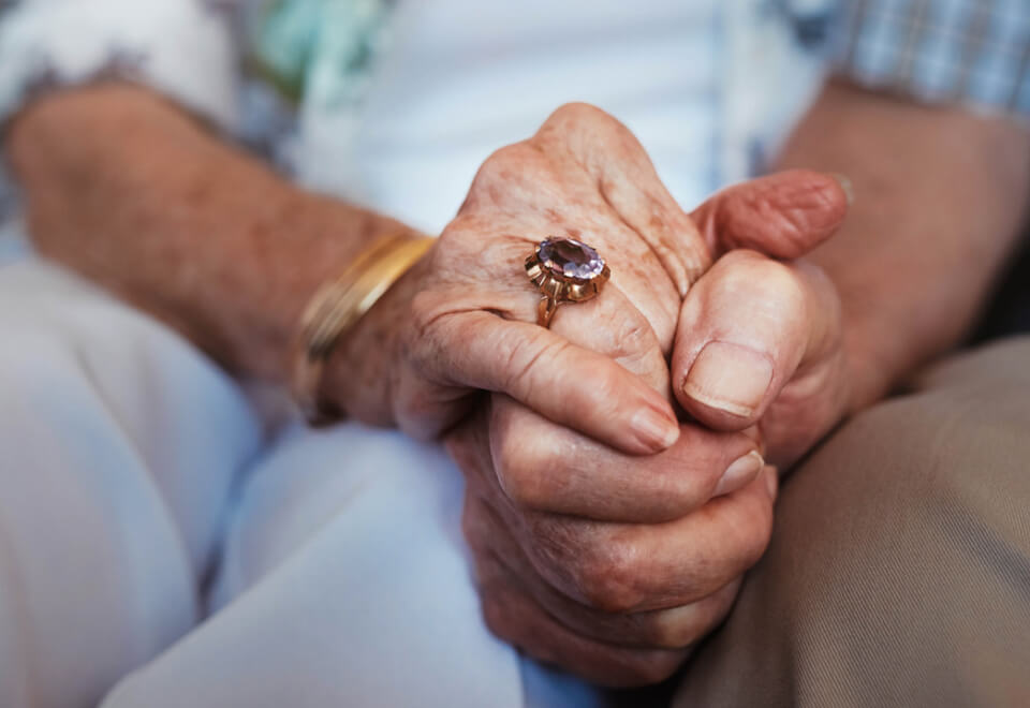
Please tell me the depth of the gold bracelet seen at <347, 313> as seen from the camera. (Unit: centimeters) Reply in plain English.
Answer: The gold bracelet seen at <347, 313> appears at a camera distance of 29.1 cm.
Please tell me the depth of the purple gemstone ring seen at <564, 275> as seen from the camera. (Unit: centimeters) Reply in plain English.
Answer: The purple gemstone ring seen at <564, 275> appears at a camera distance of 21.4 cm.
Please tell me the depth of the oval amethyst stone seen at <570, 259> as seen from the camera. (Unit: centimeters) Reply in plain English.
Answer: The oval amethyst stone seen at <570, 259> appears at a camera distance of 21.6 cm.
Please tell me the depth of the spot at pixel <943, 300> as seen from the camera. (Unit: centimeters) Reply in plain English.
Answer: The spot at pixel <943, 300> appears at a camera distance of 37.0 cm.
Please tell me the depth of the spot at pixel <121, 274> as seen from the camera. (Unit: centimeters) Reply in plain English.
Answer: The spot at pixel <121, 274> appears at a camera distance of 37.5 cm.
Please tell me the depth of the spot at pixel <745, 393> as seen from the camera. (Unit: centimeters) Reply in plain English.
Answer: The spot at pixel <745, 393> appears at a camera distance of 21.2 cm.
